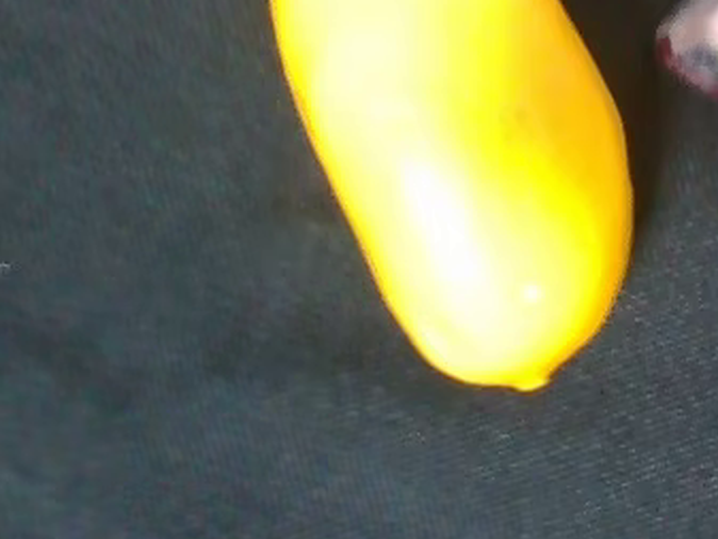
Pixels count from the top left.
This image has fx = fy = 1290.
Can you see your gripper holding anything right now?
No, I can't see my gripper holding anything in this view.
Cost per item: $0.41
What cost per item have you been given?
$0.41 per item
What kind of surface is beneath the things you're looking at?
It's a dark grey surface that looks like woven fabric.
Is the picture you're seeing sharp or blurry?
It's rather soft and blurry, with bright glare in places.
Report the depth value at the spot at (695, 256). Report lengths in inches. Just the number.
11.7
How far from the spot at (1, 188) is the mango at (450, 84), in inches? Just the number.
4.4
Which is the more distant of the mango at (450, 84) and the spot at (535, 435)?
spot at (535, 435)
